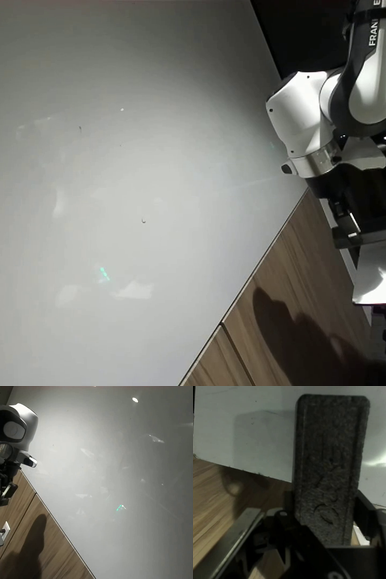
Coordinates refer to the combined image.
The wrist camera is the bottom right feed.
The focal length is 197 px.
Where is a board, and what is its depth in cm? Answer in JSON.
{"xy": [246, 424], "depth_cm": 22.4}
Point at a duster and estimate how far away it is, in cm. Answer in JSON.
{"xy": [332, 450], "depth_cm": 15.0}
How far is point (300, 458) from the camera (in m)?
0.154
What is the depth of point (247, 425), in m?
0.224
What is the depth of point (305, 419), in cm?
14.6
